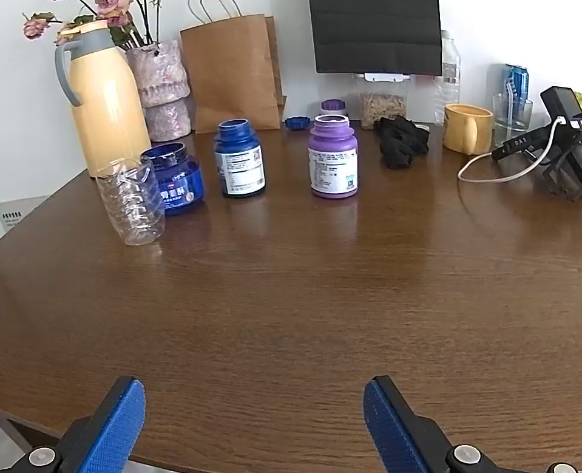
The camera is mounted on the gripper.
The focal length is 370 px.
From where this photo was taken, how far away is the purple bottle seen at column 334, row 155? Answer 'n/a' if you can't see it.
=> ~44.5 cm
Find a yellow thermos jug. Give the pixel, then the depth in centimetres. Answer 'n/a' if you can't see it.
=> column 102, row 99, 58.9 cm
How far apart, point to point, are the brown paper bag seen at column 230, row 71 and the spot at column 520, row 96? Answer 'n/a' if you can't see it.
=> ~64.8 cm
